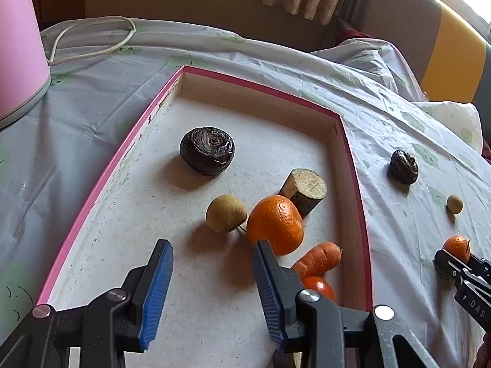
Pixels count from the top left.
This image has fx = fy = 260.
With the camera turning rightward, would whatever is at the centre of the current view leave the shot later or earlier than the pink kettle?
Later
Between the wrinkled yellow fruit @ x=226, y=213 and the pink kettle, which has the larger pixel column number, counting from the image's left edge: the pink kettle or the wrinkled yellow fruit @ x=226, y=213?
The wrinkled yellow fruit
